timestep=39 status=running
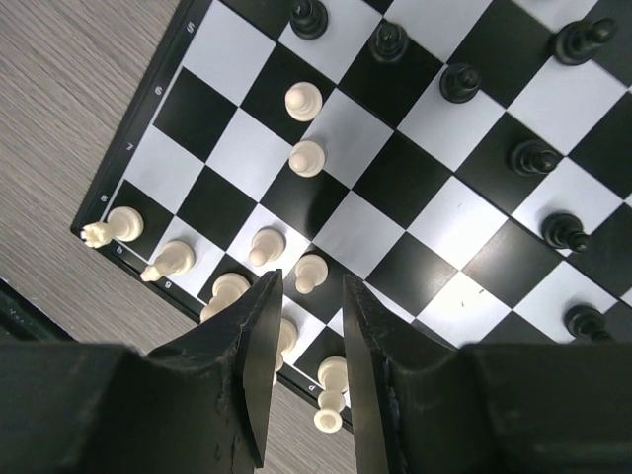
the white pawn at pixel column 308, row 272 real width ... 15 mm
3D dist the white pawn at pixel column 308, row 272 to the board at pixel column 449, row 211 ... 68 mm
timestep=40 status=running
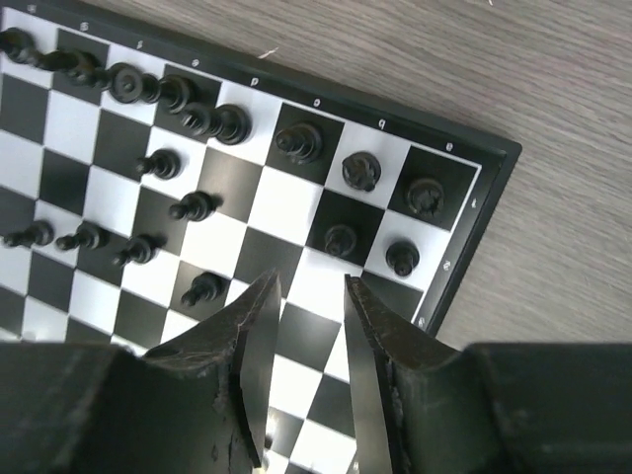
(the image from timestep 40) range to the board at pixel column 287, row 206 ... 190 mm
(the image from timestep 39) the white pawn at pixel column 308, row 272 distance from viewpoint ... 176 mm
